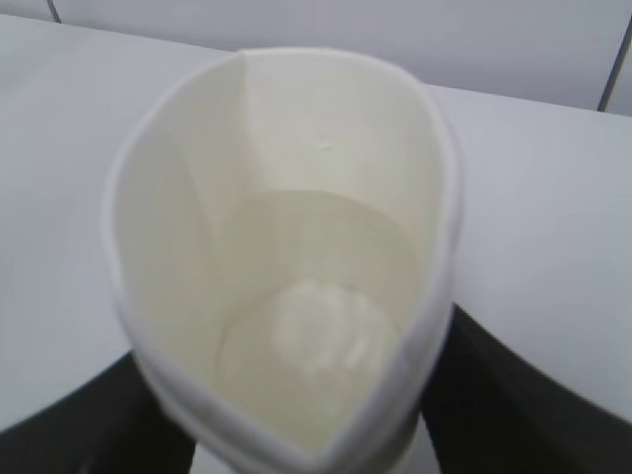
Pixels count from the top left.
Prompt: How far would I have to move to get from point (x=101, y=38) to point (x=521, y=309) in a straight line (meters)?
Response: 0.354 m

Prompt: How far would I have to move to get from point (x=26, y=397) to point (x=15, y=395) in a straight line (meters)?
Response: 0.004 m

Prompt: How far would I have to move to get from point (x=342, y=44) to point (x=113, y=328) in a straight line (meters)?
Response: 0.219 m

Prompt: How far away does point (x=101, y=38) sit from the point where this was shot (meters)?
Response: 0.373 m

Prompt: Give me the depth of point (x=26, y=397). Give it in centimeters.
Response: 16.4 cm

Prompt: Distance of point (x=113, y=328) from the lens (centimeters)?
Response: 18.2 cm

